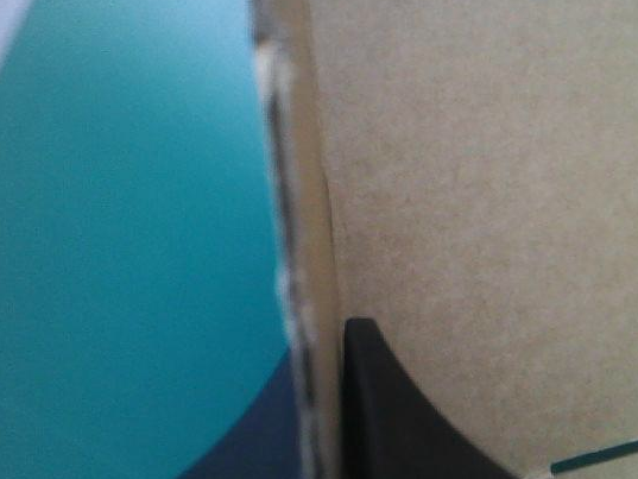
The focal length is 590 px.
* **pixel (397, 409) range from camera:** 0.084 m
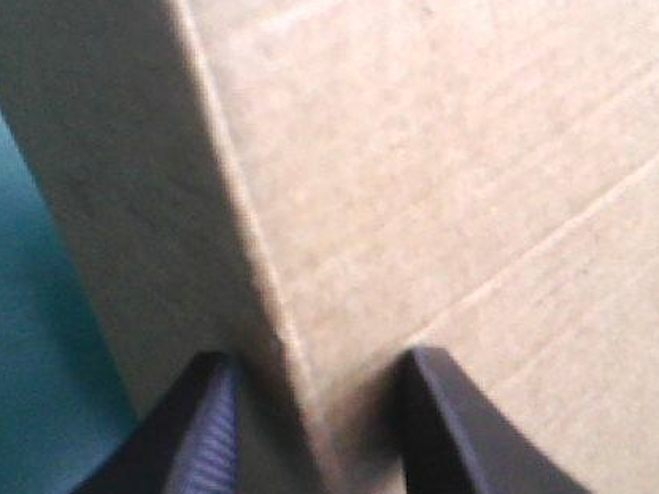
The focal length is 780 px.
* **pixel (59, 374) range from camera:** 0.299 m
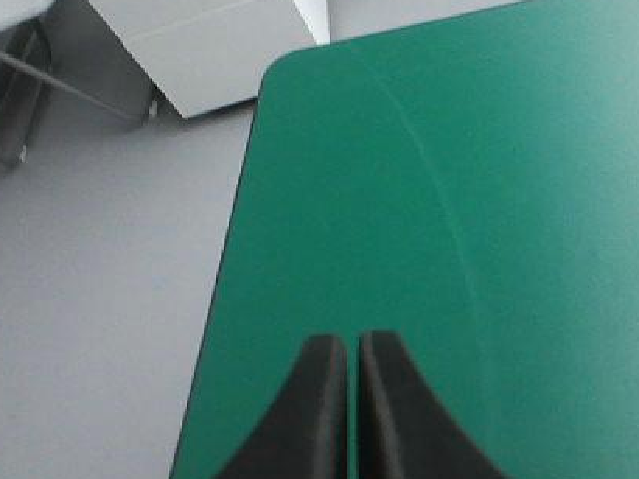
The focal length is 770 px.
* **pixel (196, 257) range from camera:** 1.773 m
